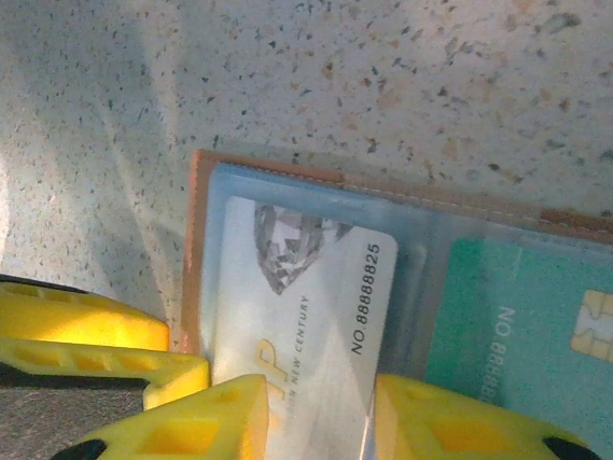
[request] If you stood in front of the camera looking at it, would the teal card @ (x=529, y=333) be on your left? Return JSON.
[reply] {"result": "yes"}
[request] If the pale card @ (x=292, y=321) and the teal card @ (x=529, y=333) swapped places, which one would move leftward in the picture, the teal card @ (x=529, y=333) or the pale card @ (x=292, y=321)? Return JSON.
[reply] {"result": "the teal card"}
